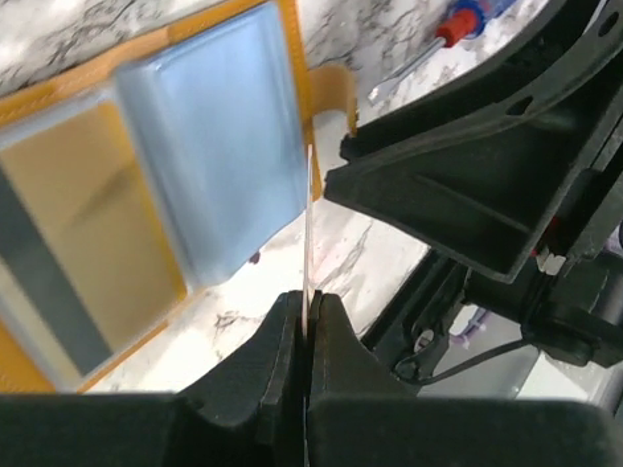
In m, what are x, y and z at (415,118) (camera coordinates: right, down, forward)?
(0.045, -0.049, 0.221)

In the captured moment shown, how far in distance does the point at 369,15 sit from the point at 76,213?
0.553 feet

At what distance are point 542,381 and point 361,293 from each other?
2.576 feet

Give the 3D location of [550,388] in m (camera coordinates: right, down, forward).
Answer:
(0.455, 0.294, 0.956)

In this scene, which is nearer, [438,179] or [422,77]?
[438,179]

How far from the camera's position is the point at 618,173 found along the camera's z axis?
0.17m

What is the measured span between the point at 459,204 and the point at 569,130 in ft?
0.15

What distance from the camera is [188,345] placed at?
0.767 ft

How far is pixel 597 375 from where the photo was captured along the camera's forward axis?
898 millimetres

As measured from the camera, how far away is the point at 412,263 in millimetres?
383

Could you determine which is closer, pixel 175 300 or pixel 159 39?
pixel 159 39

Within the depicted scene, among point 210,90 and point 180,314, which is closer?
point 210,90

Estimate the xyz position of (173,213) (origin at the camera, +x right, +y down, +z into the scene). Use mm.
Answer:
(-50, -7, 193)

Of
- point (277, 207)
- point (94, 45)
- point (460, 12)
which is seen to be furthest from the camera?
point (460, 12)

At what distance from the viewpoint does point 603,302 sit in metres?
0.37

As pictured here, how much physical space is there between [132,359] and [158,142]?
0.09 meters

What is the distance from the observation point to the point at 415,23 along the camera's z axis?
0.934 ft

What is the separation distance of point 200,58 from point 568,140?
0.413 ft

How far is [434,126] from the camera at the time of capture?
0.22 meters

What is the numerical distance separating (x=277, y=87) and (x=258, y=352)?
0.445 ft

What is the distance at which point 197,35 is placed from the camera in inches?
6.90

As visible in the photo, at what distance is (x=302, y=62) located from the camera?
0.22 m

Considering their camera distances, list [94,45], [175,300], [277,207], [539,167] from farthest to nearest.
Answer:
[277,207]
[175,300]
[539,167]
[94,45]
